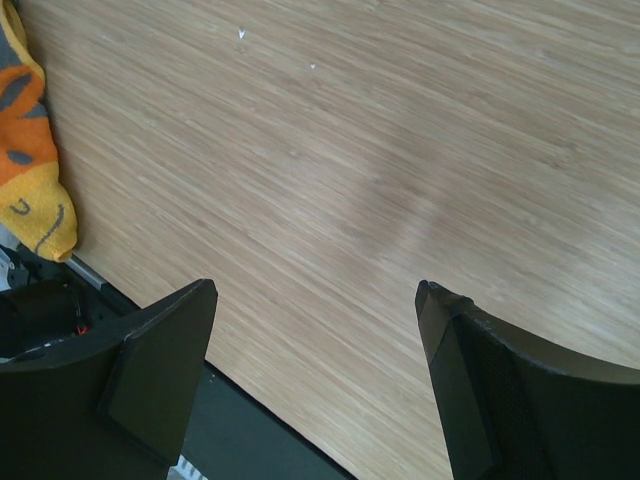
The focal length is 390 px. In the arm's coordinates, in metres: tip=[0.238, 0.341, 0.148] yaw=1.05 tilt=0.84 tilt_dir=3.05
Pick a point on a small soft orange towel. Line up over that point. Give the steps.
Small soft orange towel: at (36, 207)
Going straight down, the gripper lands at: (398, 244)
Offset right in the image ≈ -0.325 m
Offset up in the image ≈ 0.019 m
Image right, in the arm's axes = (cos(yaw), sin(yaw)) = (cos(1.05), sin(1.05)) = (0.498, 0.867)
Image up, in the arm's axes = (-sin(yaw), cos(yaw)) = (-0.867, 0.498)
Move = offset right × image right + offset up × image up = -0.325 × (0.498, 0.867) + 0.019 × (-0.867, 0.498) = (-0.178, -0.272) m
Target = tip + move = (0.238, 0.341) + (-0.178, -0.272) = (0.060, 0.069) m
Length of the move = √((-0.178)² + (-0.272)²) = 0.325 m
Lined up already (within 0.02 m)? 0.325 ≥ 0.02, so no
